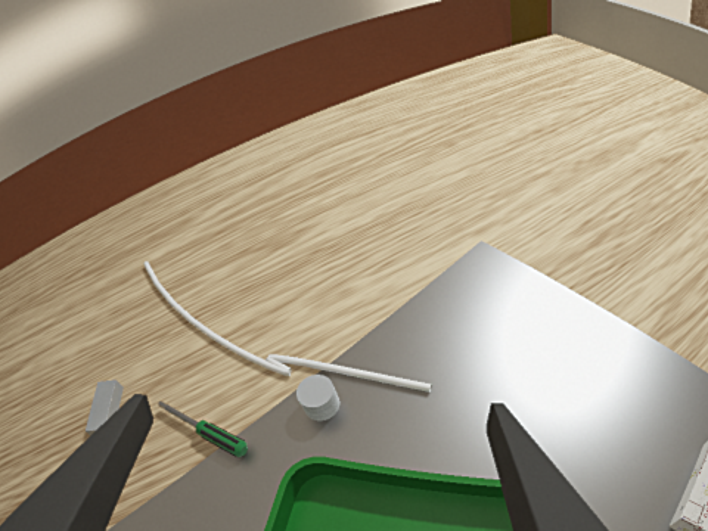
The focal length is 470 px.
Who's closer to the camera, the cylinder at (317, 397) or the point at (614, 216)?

The cylinder at (317, 397).

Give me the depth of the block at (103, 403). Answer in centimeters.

42.2 cm.

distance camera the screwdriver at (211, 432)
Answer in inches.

15.0 in.

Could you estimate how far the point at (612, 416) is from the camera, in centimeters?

33.5 cm.

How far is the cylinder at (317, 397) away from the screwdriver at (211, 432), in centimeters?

10.0 cm.

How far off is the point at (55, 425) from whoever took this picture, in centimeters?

42.9 cm.

